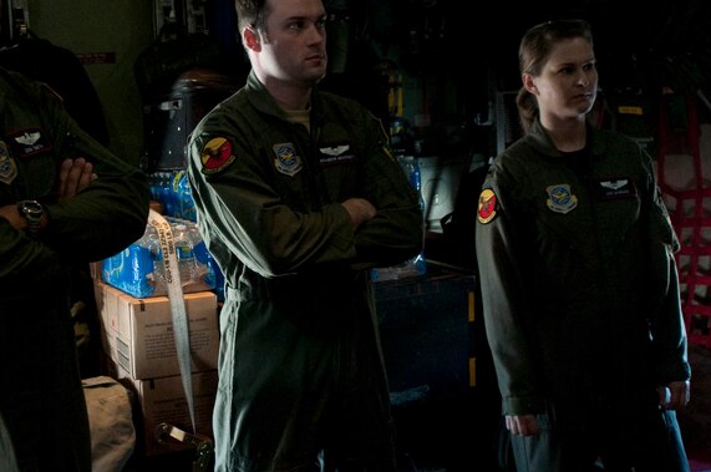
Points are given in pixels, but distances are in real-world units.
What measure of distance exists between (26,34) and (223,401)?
285 cm

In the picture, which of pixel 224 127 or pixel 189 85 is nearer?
pixel 224 127

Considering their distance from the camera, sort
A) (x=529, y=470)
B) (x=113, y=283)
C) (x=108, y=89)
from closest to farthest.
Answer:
(x=529, y=470), (x=113, y=283), (x=108, y=89)

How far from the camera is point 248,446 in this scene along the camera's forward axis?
2.54 m

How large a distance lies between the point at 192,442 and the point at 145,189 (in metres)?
1.51

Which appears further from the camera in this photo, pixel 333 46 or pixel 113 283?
pixel 333 46

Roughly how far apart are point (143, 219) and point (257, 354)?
529mm

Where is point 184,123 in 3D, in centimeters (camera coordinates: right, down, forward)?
(-89, -58, 433)

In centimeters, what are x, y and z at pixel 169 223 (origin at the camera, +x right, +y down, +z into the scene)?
(-86, -6, 386)

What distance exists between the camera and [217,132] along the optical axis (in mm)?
2597

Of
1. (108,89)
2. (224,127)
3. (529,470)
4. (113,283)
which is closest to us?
(224,127)

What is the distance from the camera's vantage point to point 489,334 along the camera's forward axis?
313 cm

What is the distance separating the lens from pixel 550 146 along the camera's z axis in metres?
3.16

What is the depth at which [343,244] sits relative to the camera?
2499mm

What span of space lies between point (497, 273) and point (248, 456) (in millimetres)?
1096

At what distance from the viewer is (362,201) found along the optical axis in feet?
8.74

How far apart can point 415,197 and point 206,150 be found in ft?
2.30

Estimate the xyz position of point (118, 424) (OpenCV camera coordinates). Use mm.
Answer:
(-959, 761, 3382)

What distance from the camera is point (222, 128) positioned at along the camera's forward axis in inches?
103

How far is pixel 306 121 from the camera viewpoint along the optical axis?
2782mm

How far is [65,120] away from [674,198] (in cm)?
330

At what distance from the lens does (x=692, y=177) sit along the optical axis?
4.56 meters

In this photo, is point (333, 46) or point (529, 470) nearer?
point (529, 470)
